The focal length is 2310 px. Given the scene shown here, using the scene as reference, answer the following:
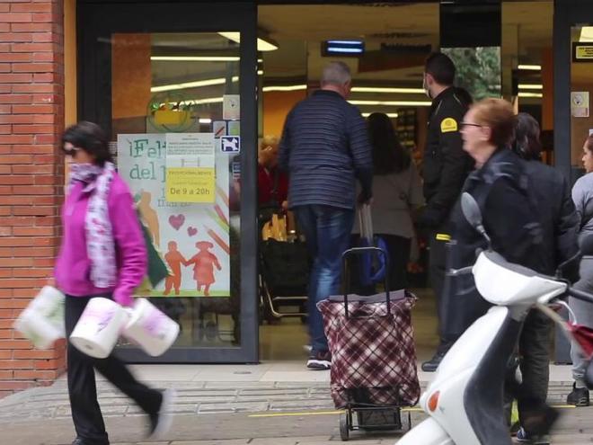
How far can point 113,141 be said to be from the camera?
17.6 m

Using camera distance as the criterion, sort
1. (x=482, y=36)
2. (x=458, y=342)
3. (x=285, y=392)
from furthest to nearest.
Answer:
(x=482, y=36) > (x=285, y=392) > (x=458, y=342)

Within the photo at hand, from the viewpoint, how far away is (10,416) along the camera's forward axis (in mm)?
15335

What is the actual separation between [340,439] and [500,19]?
702cm

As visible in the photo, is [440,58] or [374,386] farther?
[440,58]

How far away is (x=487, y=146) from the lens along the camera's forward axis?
438 inches

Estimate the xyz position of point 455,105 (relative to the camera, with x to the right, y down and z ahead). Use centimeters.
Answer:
(111, -82, 1612)

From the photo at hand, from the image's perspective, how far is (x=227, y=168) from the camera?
17.4 m

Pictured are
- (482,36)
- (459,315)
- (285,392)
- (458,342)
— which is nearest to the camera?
(458,342)

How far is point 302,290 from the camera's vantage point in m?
22.1

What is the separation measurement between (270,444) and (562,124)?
4.90 meters

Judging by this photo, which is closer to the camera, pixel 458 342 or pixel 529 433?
pixel 458 342

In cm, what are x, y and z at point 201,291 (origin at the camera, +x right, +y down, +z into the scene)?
(-72, 52, 1745)

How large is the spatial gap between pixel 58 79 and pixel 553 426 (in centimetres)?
646

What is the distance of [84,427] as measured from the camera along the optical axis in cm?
1222

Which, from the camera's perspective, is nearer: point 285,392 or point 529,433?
point 529,433

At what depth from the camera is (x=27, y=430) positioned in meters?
14.6

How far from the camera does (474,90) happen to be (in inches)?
781

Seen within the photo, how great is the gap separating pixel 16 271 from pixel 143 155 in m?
1.66

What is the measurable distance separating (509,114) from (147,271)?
239cm

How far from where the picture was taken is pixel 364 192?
16.7 meters

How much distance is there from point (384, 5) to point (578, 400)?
7478 millimetres

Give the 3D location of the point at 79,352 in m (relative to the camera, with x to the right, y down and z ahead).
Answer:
(-1.13, 0.68, 12.04)
